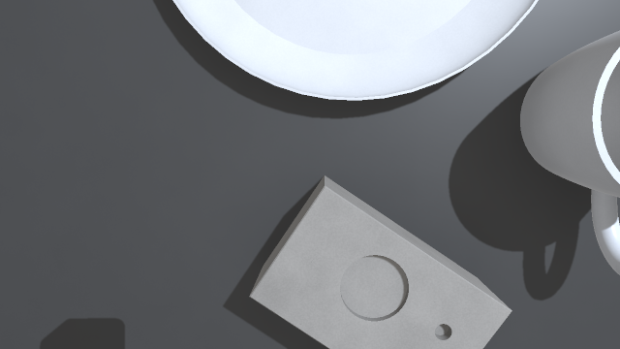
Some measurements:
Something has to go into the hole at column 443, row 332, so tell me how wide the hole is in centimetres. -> 0.7 centimetres
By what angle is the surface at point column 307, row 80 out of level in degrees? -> 28 degrees
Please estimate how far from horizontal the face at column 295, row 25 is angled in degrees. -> 0 degrees
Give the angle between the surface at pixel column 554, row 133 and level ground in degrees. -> 87 degrees
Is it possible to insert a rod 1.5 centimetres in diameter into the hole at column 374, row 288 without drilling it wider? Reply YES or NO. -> YES
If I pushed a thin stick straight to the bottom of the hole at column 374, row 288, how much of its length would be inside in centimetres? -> 0.3 centimetres
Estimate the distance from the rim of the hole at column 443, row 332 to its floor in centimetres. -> 0.4 centimetres
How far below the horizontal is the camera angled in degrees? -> 84 degrees
